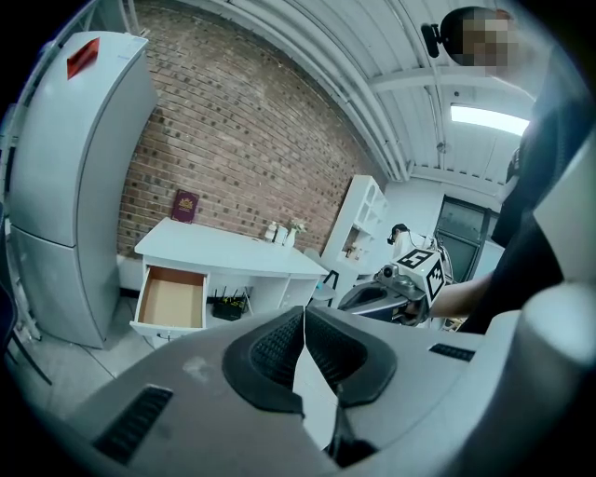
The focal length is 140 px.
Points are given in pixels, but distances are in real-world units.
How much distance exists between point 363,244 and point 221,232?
6.696ft

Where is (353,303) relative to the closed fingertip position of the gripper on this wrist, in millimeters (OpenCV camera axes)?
(73, 49, 94)

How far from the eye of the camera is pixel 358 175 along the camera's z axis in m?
1.75

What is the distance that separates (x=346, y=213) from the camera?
1755 millimetres

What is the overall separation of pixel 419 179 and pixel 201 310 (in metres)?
3.57

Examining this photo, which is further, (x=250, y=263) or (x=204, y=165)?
(x=204, y=165)

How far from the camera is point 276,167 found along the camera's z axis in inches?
46.52

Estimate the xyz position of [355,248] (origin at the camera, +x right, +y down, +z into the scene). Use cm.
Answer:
(87.7, 16.1, 222.6)

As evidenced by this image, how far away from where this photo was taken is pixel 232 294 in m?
1.23

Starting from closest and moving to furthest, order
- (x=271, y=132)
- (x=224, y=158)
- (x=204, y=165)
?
(x=204, y=165) < (x=224, y=158) < (x=271, y=132)

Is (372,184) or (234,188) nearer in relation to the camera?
(234,188)

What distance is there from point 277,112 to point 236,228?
1.11 metres

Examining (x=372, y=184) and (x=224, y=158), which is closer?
(x=224, y=158)

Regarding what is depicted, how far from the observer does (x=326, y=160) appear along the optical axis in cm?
149.5

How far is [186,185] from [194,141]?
0.33 m

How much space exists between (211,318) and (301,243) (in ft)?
3.97

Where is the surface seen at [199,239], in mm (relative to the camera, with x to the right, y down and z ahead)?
(-612, 8, 736)

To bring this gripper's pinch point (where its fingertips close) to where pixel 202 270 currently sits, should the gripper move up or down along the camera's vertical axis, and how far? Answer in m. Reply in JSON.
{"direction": "down", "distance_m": 0.098}

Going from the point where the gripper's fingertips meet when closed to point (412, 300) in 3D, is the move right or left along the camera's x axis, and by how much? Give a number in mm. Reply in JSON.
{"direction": "right", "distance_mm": 150}

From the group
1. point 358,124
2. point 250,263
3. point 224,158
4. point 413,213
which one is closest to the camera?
point 250,263

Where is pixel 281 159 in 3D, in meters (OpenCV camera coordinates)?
(-0.185, -0.725, 1.187)

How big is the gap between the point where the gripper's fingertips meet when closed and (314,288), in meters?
1.09

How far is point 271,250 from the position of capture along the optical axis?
1150mm

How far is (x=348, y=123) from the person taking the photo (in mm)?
1506

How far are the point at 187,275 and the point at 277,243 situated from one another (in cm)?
84.5

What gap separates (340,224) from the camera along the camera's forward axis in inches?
70.52

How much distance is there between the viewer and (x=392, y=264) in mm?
232
